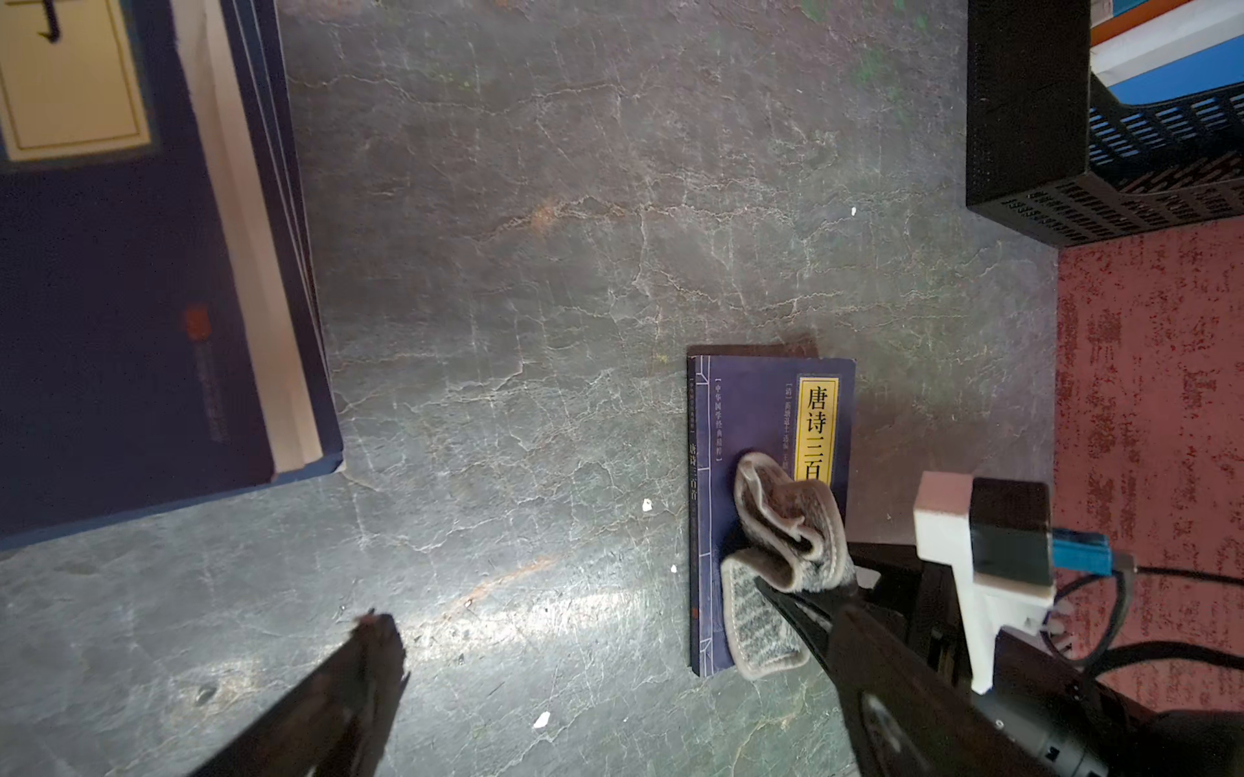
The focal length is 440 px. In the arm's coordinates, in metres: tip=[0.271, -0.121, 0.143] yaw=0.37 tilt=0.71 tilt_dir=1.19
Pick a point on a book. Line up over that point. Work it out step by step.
Book: at (760, 403)
Where the gripper would land: (478, 505)
Offset right in the image ≈ 0.179 m
Offset up in the image ≈ 0.045 m
Image right, in the arm's axes = (cos(yaw), sin(yaw)) = (cos(0.37), sin(0.37)) = (0.932, 0.362)
Image up, in the arm's axes = (-sin(yaw), cos(yaw)) = (-0.362, 0.932)
Move = offset right · image right + offset up · image up = 0.179 · (0.932, 0.362) + 0.045 · (-0.362, 0.932) = (0.151, 0.107) m
Goal = tip + move = (0.271, -0.121) + (0.151, 0.107) = (0.422, -0.014) m
Distance to move = √(0.151² + 0.107²) = 0.185 m
Lined up before moving (within 0.02 m)? 0.185 ≥ 0.02, so no
